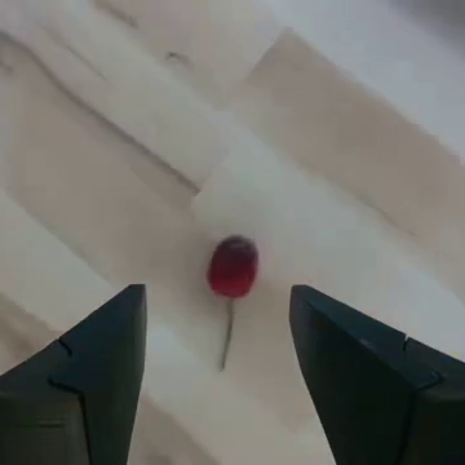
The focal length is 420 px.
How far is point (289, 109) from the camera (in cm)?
17.4
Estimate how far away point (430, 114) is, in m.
0.166
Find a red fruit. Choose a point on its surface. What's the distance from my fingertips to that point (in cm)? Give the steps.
Where the fingertips would meet: pixel (230, 303), depth ≈ 10.9 cm
Red fruit: pixel (233, 269), depth ≈ 16.3 cm
Ahead = object depth − fingertip depth = 16.3 − 10.9 = 5.4 cm
Right of the fingertips ≈ 0.6 cm
Down from the fingertips ≈ -0.4 cm
Straight-line distance = √(ahead² + right² + down²) = √(5.4² + 0.6² + (-0.4)²) = 5.4 cm
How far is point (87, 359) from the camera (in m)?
0.067
